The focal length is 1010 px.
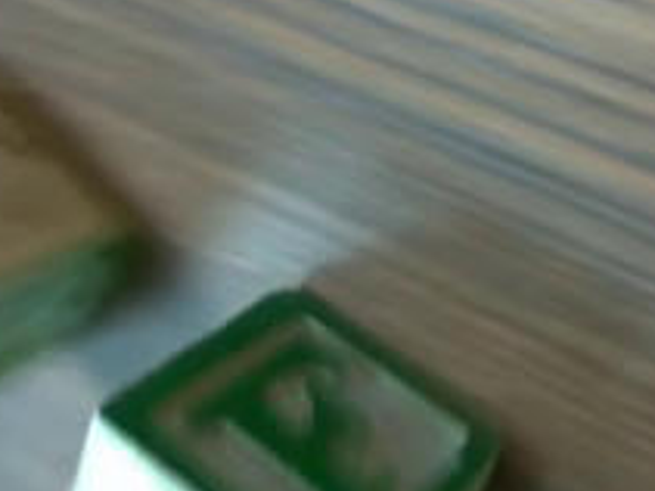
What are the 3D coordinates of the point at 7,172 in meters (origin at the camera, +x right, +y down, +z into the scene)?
(-0.036, -0.008, 0.120)

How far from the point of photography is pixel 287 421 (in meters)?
0.095

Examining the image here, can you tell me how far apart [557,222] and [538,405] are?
2.0cm

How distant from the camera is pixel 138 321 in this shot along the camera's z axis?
5.15 inches

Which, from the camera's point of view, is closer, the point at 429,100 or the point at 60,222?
the point at 429,100

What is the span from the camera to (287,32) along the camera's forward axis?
3.93 inches

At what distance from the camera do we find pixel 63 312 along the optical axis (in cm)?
12.8

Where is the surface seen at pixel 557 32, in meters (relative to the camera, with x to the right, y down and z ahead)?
(0.019, -0.018, 0.083)

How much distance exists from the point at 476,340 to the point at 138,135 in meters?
0.046

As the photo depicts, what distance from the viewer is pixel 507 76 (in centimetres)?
8.8

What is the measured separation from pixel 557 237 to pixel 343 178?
2.4 centimetres

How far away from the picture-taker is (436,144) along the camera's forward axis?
9.4 centimetres

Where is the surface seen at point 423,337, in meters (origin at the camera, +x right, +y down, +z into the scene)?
(0.010, 0.010, 0.103)

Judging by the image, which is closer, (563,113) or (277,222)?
(563,113)

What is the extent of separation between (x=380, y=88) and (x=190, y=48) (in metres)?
0.024

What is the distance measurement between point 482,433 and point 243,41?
0.151ft

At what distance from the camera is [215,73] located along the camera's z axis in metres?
0.108

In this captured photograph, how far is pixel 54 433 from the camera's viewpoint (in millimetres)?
153

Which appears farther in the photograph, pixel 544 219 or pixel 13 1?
pixel 13 1

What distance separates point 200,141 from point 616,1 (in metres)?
0.050

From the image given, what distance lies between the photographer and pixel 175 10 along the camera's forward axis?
0.108m
